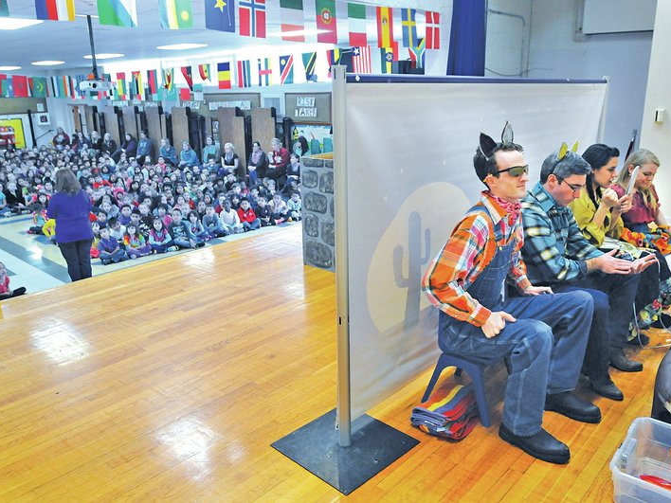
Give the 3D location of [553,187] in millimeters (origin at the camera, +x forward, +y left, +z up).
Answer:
(2535, -988, 293)

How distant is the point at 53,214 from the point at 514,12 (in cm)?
629

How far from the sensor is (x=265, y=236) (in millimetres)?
5721

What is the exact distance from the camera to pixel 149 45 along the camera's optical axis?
36.3 feet

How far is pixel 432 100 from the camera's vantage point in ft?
7.56

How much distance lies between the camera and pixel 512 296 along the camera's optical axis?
105 inches

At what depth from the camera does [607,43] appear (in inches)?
285

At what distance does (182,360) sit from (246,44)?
9350 millimetres

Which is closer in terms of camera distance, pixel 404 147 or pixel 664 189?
pixel 404 147

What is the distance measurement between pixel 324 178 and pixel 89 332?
1.99m

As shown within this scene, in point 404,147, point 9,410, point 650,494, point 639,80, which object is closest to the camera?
point 650,494

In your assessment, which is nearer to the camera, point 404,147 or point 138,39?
point 404,147

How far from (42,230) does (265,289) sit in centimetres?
666

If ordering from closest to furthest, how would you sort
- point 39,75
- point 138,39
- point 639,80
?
1. point 639,80
2. point 138,39
3. point 39,75

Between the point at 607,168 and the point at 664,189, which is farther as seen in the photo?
the point at 664,189

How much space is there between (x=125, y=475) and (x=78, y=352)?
1269mm

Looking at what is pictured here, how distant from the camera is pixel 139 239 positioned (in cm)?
782

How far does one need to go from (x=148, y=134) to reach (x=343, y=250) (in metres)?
15.6

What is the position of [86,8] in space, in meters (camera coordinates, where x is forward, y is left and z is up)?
(6.40, 2.83, 2.77)

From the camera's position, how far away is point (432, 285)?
6.95 ft

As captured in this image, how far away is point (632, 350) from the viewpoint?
3.12m

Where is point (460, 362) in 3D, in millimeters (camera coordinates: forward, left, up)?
(2310, -515, -458)

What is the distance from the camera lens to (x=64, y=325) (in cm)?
361
